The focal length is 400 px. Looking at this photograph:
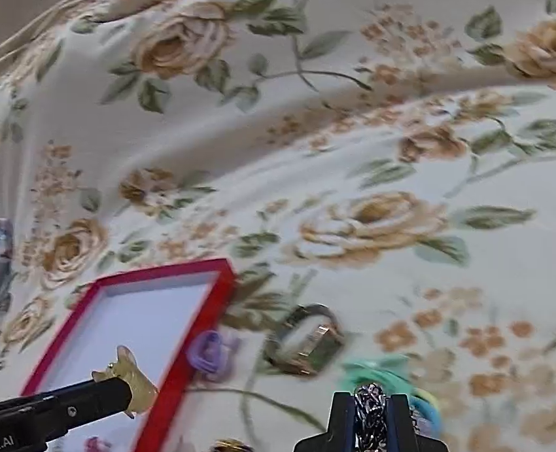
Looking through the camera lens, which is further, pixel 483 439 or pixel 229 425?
pixel 229 425

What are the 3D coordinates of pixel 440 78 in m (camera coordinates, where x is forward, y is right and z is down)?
(0.510, 0.215, -0.218)

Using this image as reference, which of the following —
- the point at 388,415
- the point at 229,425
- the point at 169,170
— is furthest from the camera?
the point at 169,170

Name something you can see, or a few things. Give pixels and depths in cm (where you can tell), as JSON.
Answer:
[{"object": "silver chain", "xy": [372, 441]}, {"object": "box", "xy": [161, 274], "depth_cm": 44.2}, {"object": "clip", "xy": [132, 375], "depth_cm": 21.3}]

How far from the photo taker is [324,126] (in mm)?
581

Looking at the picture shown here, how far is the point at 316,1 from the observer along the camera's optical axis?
1.767 ft

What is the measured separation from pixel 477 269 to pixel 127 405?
0.25 meters

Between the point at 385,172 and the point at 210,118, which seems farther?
the point at 210,118

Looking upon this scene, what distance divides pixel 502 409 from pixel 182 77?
0.61 m

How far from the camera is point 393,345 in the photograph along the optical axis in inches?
9.76

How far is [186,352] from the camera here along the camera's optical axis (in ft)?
1.02

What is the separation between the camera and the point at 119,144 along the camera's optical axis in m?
0.64

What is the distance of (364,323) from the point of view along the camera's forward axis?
0.28m

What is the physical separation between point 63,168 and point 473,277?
688 millimetres

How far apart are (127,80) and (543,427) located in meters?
0.69

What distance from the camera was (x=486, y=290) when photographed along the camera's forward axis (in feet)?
0.81

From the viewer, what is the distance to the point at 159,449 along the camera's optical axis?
25.3 centimetres

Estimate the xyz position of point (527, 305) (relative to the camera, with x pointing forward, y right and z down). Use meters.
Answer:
(0.220, 0.160, 0.048)
